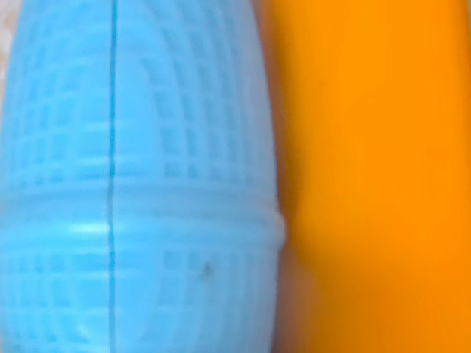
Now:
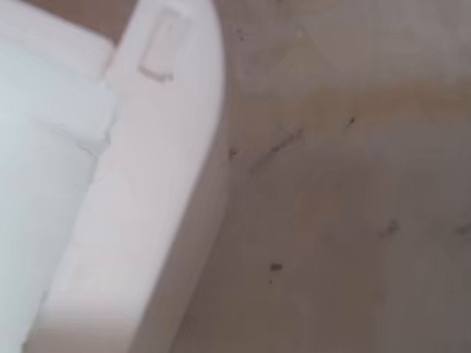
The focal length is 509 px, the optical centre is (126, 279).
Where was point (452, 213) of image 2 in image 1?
out of view
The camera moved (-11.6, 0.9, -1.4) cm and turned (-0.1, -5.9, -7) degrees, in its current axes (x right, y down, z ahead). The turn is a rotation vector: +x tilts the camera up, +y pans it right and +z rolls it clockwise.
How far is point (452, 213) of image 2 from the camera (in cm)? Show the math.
In image 1: out of view, so can't triangulate
Depth by eye: about 13.1 cm
